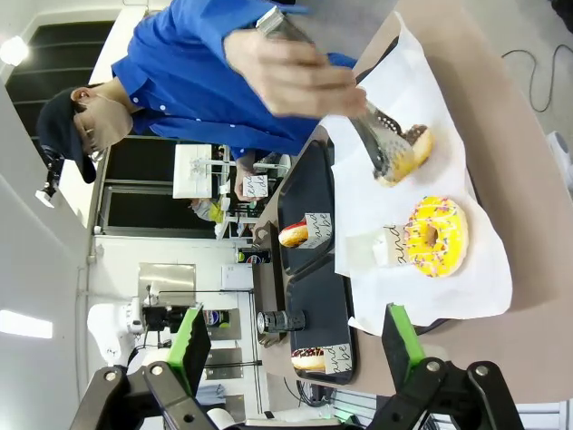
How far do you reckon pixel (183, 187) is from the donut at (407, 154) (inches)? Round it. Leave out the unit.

82

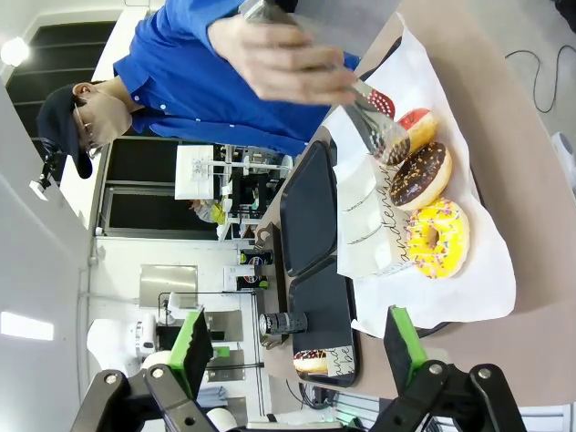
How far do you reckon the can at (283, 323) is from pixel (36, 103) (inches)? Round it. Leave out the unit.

153

